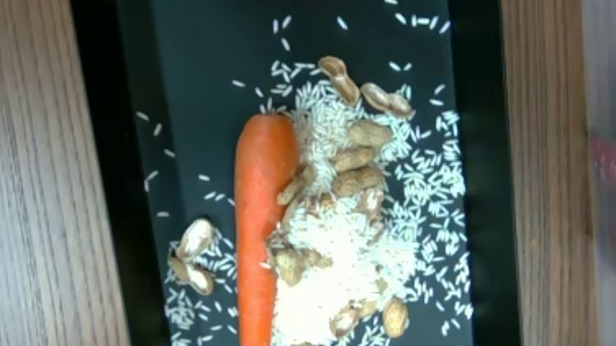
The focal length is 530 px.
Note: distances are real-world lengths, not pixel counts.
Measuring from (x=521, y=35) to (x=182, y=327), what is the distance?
0.235 metres

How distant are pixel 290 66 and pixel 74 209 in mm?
140

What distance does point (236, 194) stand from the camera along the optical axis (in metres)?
0.265

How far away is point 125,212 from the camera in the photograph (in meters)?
0.277

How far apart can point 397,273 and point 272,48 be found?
0.442ft

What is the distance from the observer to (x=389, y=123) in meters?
0.283

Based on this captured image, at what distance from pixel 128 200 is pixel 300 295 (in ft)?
0.343

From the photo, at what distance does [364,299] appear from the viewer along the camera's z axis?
0.932ft

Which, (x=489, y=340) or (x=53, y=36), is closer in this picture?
(x=53, y=36)

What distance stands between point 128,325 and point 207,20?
0.165m

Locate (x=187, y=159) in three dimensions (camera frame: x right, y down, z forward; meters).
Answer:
(-0.065, -0.007, 0.280)

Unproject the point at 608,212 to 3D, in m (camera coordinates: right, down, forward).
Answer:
(0.154, 0.021, 0.288)

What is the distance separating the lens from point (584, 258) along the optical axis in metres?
0.297

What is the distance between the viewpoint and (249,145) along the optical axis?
257mm

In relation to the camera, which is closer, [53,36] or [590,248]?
[53,36]

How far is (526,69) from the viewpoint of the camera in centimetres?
28.7

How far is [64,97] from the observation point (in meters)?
0.276

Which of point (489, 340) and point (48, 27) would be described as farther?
point (489, 340)

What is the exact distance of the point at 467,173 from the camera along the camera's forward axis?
287mm

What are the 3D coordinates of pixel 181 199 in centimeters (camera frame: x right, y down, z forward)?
(-6.9, 1.4, 28.1)

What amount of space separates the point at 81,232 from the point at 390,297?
0.173m
